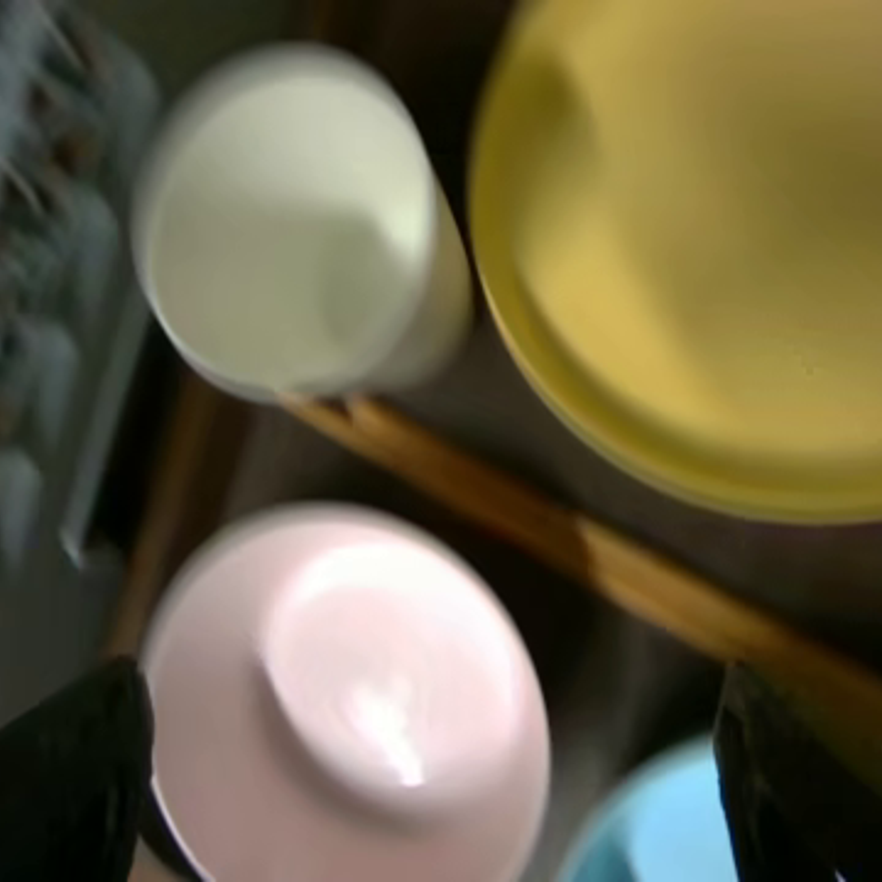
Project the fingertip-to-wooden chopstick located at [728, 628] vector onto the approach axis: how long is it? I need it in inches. 4.6 inches.
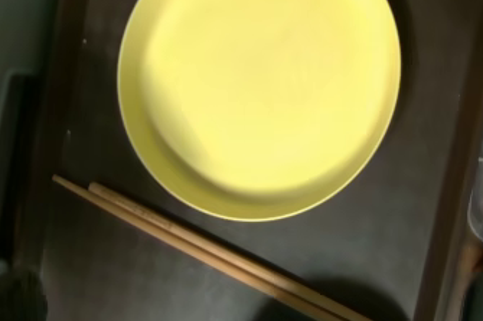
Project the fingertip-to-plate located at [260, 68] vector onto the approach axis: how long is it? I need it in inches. 8.9 inches.
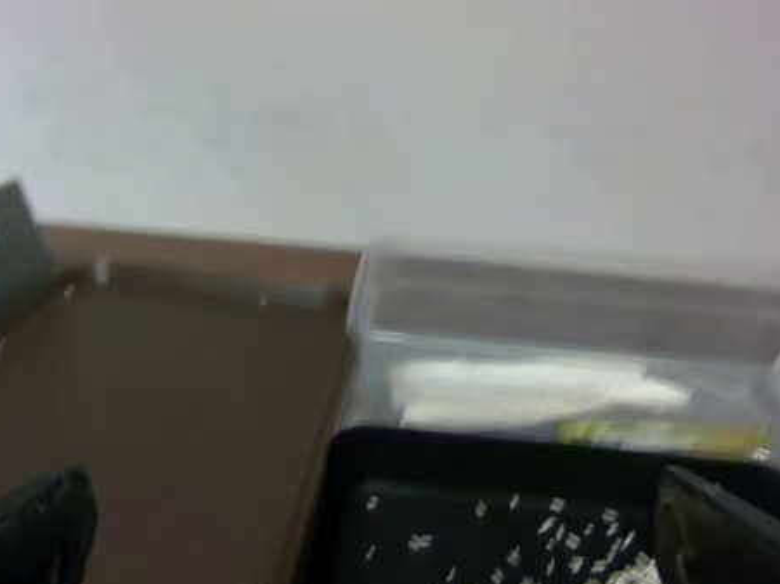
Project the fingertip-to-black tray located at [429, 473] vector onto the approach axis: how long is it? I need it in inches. 7.7 inches.
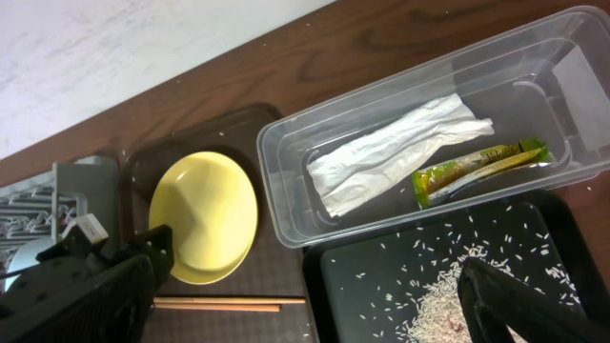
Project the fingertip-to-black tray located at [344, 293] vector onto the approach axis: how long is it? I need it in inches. 8.1 inches.
